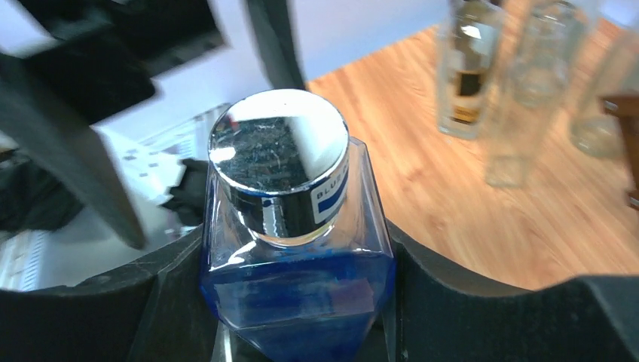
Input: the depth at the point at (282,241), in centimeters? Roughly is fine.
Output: About 8 cm.
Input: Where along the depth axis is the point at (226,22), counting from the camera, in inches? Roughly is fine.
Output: Around 24 in.
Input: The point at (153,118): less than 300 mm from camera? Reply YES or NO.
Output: NO.
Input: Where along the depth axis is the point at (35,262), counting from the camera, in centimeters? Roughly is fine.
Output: Maybe 68 cm.
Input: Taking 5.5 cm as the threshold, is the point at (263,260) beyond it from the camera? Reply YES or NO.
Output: YES.
